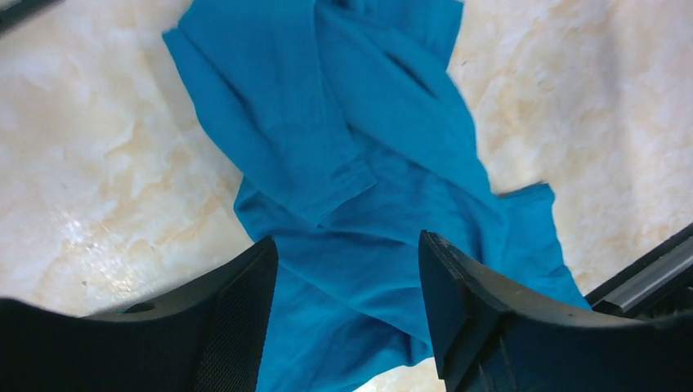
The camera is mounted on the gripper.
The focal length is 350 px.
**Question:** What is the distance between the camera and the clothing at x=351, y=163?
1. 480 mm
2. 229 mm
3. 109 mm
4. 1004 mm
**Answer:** 2.

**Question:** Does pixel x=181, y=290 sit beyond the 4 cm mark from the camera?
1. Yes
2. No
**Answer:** 1.

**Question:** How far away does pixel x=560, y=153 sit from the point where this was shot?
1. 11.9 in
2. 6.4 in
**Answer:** 1.

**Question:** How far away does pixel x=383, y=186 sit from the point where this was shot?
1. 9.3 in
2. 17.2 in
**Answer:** 1.

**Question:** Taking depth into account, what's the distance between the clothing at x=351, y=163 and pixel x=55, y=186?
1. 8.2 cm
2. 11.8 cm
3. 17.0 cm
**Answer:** 3.

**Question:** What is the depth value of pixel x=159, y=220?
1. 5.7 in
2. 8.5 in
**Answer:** 2.

